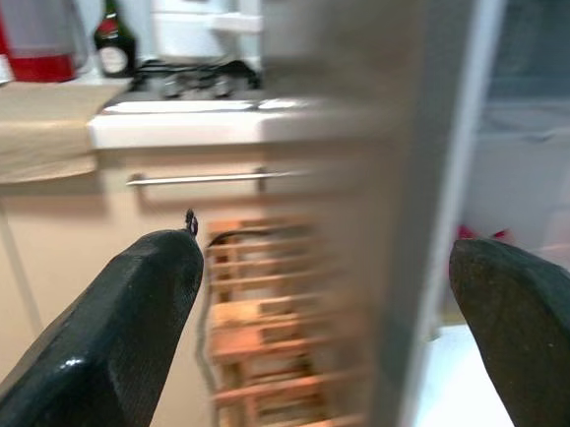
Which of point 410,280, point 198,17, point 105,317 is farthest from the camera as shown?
point 198,17

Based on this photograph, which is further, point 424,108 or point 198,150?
point 198,150

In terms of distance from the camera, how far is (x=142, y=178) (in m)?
0.573

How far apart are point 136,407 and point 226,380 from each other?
0.345m

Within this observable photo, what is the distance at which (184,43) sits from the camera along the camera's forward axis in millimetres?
793

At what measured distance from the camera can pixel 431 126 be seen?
0.153 meters

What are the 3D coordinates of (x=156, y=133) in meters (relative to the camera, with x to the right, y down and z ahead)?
(-0.174, -0.108, 0.541)

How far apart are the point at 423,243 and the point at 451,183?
0.098 feet

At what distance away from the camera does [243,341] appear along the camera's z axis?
0.400 metres

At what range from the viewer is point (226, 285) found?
491 millimetres

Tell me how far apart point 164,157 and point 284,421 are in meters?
0.383

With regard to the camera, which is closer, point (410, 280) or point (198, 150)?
point (410, 280)

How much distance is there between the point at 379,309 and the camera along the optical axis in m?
0.200

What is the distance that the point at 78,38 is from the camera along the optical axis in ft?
2.927

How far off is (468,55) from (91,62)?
96.6 centimetres

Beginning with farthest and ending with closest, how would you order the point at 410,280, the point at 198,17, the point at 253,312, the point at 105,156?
the point at 198,17
the point at 105,156
the point at 253,312
the point at 410,280

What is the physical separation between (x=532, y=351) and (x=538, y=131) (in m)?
0.294

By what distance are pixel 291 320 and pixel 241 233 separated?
204 millimetres

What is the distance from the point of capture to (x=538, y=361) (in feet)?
0.222

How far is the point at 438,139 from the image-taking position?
6.15 inches

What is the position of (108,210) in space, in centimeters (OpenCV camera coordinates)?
(-25.7, -0.5, 58.6)

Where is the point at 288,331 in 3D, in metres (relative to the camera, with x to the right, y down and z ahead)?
(0.005, 0.125, 0.422)

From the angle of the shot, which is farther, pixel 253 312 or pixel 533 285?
pixel 253 312
